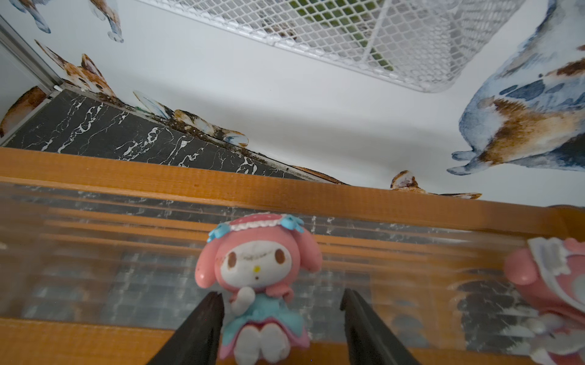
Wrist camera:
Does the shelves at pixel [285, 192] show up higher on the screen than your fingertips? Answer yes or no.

Yes.

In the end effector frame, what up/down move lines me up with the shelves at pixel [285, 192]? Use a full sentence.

In the gripper frame, the vertical correction needed to align with the shelves at pixel [285, 192] is 0.023 m up.

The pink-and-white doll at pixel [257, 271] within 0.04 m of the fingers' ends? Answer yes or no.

Yes.

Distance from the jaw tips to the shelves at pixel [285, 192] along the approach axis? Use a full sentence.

Ignoring sideways offset, the shelves at pixel [285, 192] are ahead of the fingertips along the gripper's axis by 0.056 m.

